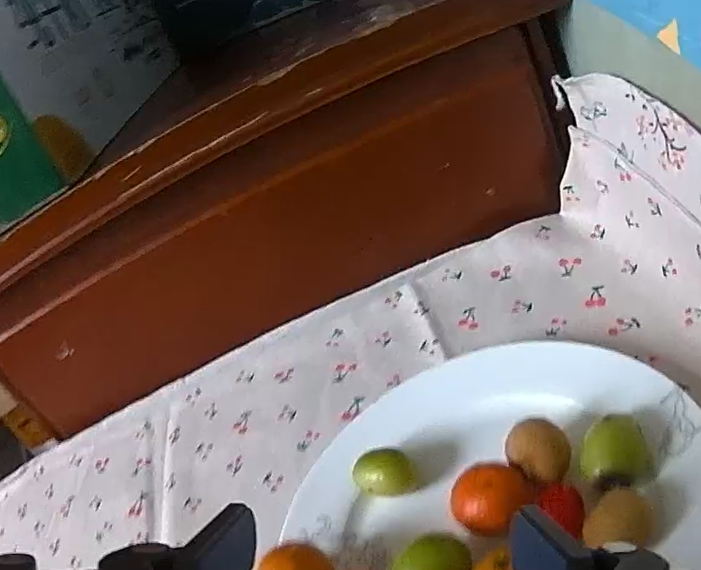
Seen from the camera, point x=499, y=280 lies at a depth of 38.6 centimetres.
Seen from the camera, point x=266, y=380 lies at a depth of 40.6 centimetres.
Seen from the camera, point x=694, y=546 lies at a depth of 19.6 centimetres.
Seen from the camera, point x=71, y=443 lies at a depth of 44.5 centimetres.
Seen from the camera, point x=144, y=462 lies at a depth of 39.8 centimetres.
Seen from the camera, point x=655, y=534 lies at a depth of 21.2 centimetres.
